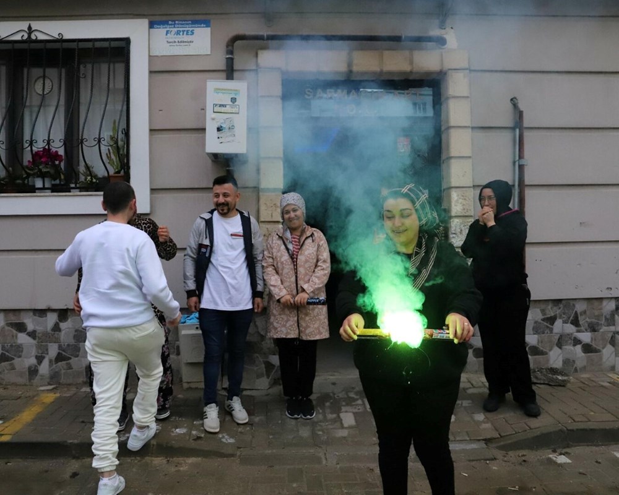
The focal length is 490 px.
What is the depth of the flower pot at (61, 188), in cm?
498.0
